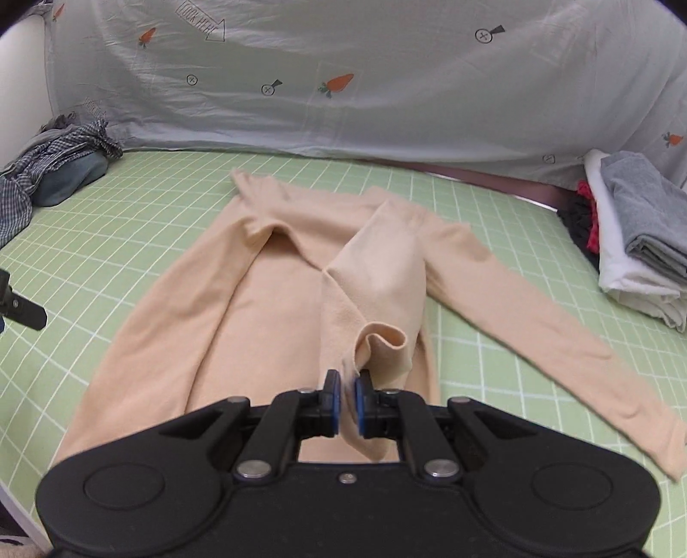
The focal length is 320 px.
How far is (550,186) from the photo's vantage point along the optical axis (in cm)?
53.1

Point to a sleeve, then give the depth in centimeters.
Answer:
[537,326], 29.4 centimeters

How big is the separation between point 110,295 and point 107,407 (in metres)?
0.147

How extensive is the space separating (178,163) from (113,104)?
0.392 meters

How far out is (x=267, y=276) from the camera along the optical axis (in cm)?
30.3

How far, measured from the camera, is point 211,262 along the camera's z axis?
27.5 centimetres

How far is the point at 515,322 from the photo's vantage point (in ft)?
0.968

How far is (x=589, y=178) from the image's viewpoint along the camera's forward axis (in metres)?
0.434

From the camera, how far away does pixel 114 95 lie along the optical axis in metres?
0.543

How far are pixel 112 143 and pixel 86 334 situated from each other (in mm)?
568

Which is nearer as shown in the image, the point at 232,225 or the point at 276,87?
the point at 232,225

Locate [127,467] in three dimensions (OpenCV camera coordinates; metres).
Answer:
(-0.045, 0.034, 0.046)

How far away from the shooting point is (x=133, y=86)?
51.8 centimetres

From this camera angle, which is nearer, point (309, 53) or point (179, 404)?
point (179, 404)

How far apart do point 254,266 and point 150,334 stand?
0.126 metres

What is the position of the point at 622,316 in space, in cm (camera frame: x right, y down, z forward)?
(38.1, 2.7, 32.6)

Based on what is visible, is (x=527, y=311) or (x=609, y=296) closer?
(x=527, y=311)

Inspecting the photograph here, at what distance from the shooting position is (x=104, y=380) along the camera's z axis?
0.597ft

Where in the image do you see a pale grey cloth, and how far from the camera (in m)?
(387,95), 0.479 m

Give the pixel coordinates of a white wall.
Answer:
[22,69]
